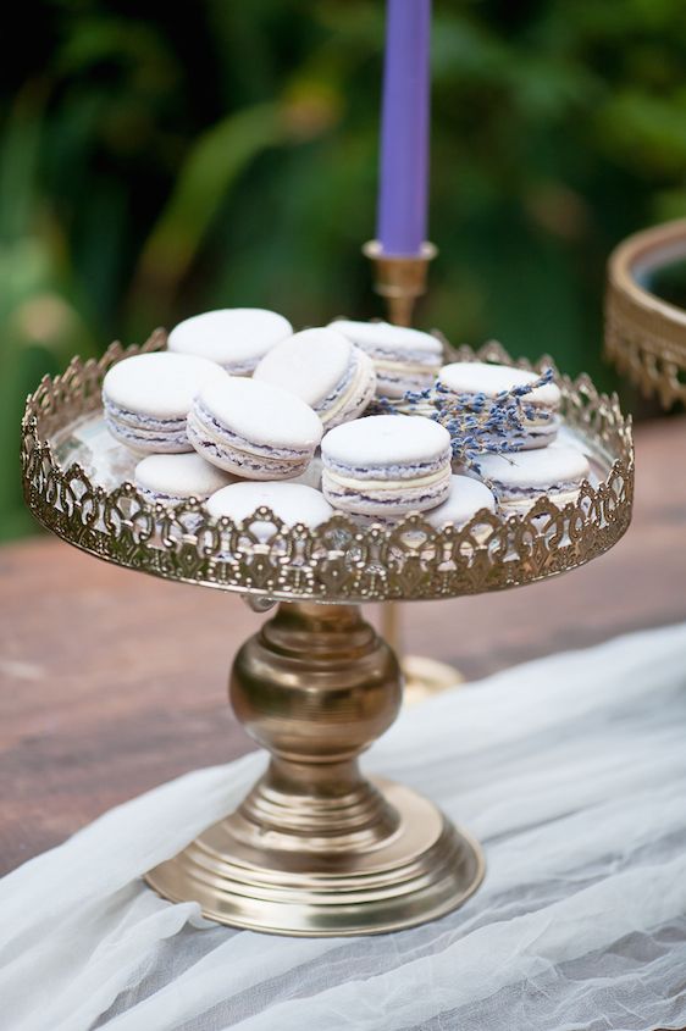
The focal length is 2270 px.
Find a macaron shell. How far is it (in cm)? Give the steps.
Location: (385, 443)
Edge pixels: (321, 448), (449, 437)
Size in pixels = √((449 − 321)² + (448 − 437)²) = 128 px
Actual size ≈ 4.4 cm
Distance from the camera = focal length × actual size / size in pixels = 2270 × 4.4 / 128 = 78.0 cm
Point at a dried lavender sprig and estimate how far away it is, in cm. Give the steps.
Location: (474, 416)
Edge pixels: (372, 410), (549, 417)
Size in pixels = √((549 − 372)² + (417 − 410)²) = 177 px
Actual size ≈ 6.5 cm
Distance from the camera = focal length × actual size / size in pixels = 2270 × 6.5 / 177 = 83.4 cm
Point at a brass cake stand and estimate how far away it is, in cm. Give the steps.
Location: (315, 659)
Edge pixels: (159, 332), (408, 923)
Size in pixels = √((408 − 159)² + (923 − 332)²) = 641 px
Actual size ≈ 24.5 cm
Distance from the camera = focal length × actual size / size in pixels = 2270 × 24.5 / 641 = 86.8 cm
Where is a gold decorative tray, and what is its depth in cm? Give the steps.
Location: (330, 550)
Edge pixels: (27, 492), (623, 531)
Size in pixels = √((623 − 27)² + (531 − 492)²) = 597 px
Actual size ≈ 20.5 cm
Distance from the camera = focal length × actual size / size in pixels = 2270 × 20.5 / 597 = 77.9 cm
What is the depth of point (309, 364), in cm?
83.6
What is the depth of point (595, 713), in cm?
104.3
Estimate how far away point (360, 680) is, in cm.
86.8
